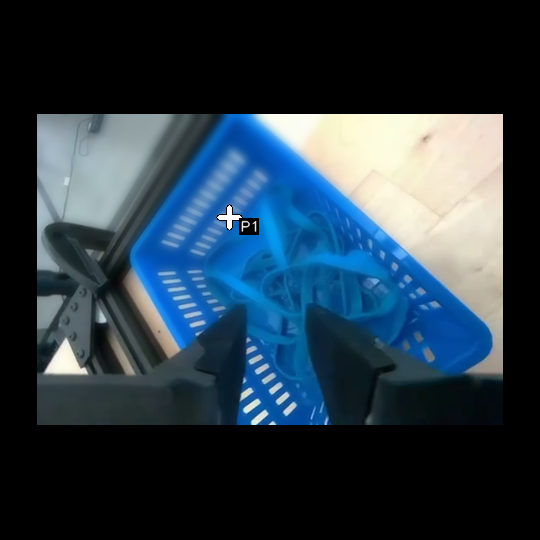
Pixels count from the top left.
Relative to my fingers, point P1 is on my left.
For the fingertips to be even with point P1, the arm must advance 10.2 centimeters.
